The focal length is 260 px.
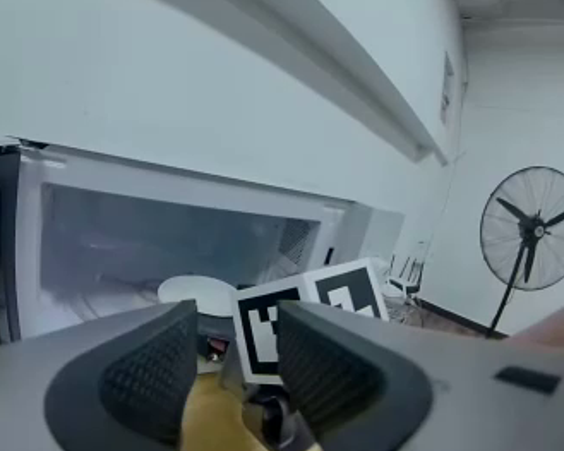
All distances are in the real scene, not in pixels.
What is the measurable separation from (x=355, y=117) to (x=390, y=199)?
80.2 centimetres

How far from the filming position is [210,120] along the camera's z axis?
65.3 centimetres

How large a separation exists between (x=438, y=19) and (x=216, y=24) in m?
1.865

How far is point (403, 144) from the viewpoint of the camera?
1.741 m

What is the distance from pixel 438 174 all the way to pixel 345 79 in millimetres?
1779

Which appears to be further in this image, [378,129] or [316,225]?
[378,129]

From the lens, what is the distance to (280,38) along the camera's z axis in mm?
732

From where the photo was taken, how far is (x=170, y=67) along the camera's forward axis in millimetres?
521

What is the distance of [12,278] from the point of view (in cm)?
14.1

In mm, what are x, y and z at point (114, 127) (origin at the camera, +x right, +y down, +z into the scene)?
(-378, -212, 478)

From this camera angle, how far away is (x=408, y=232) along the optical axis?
231.3 centimetres

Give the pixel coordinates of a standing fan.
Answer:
(527, 227)

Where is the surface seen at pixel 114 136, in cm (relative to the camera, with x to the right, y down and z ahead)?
(-37.9, -19.3, 48.4)

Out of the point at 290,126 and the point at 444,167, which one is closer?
the point at 290,126

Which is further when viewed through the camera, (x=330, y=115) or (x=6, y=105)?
(x=330, y=115)

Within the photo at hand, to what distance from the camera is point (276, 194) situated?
0.271 metres

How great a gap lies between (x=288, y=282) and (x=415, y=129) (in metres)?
1.873

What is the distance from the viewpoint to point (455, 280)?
7.614 ft
